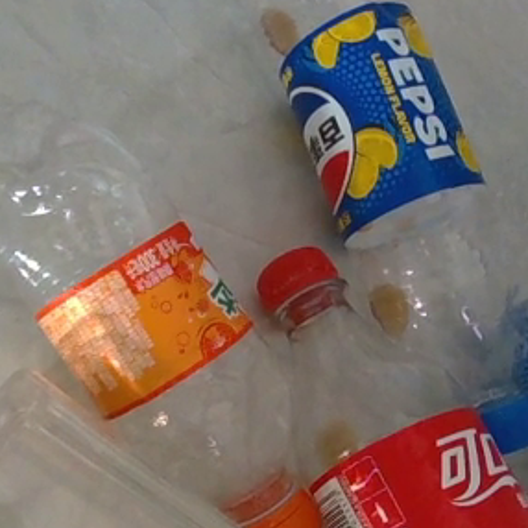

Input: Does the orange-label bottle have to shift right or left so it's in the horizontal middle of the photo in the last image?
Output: Right.
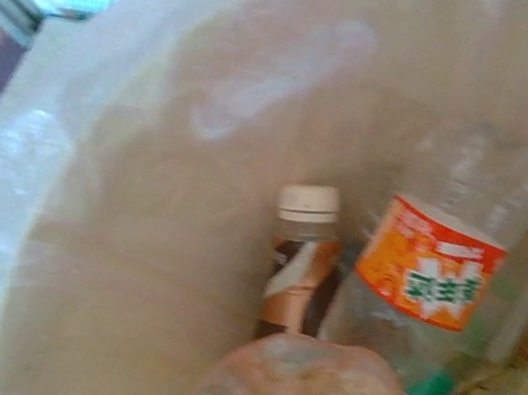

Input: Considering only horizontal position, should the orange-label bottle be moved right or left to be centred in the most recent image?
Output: Left.
